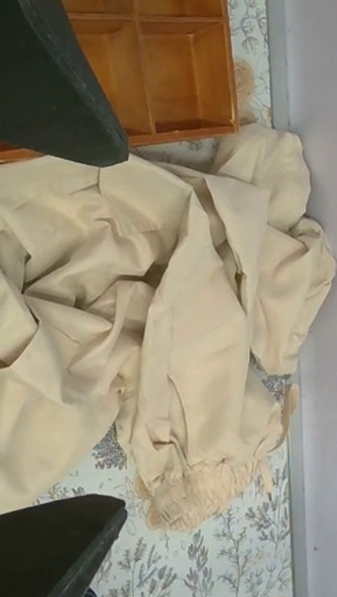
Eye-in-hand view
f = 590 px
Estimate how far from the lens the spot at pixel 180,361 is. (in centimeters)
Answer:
50.8
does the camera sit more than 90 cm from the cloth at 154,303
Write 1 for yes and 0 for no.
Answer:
0
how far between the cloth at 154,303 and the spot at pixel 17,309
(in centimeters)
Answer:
11.1
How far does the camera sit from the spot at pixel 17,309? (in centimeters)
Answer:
39.5
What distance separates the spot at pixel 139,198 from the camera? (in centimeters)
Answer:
44.4
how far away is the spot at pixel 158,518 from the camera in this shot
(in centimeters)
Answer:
57.2
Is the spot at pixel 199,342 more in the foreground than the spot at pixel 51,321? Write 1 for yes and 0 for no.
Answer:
0
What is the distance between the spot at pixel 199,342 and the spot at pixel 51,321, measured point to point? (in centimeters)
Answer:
13.7
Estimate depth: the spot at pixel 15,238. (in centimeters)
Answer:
43.0
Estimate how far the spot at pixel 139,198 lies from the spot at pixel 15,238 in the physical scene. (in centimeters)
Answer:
9.5
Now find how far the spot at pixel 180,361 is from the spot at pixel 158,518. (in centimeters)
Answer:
17.7
